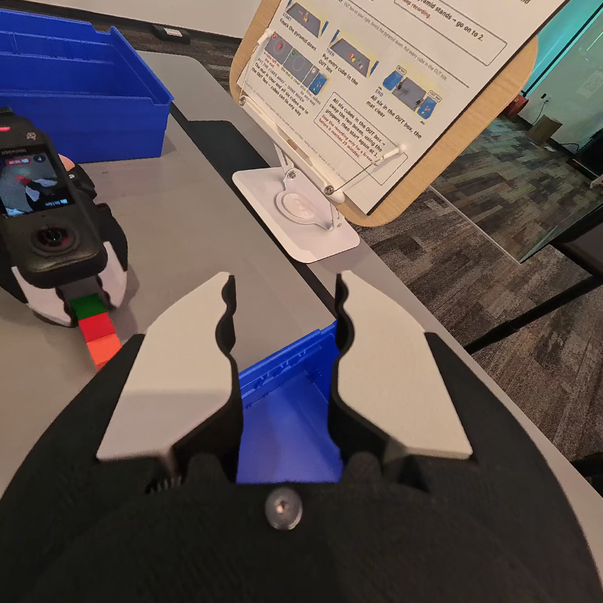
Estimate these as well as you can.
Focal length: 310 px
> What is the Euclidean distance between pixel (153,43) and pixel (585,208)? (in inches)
196.7 inches
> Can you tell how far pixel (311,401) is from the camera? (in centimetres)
36.8 centimetres
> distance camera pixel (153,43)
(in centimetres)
229.9 centimetres
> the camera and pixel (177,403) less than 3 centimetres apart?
no
